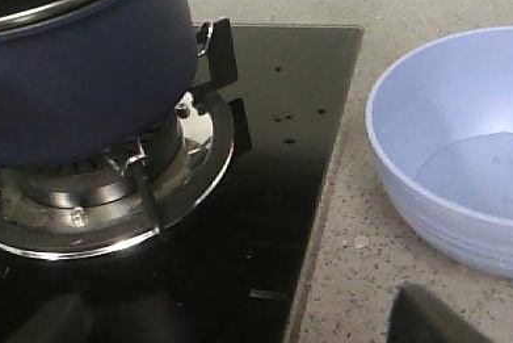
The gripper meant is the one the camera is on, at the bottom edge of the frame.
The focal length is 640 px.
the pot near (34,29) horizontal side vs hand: Left
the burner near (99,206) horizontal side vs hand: Left
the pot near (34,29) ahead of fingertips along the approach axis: 7.3 inches
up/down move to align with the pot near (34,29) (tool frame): 1.0 inches up
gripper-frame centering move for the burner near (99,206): 3.2 inches left and 3.5 inches down
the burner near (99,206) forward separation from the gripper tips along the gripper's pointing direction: 9.8 inches
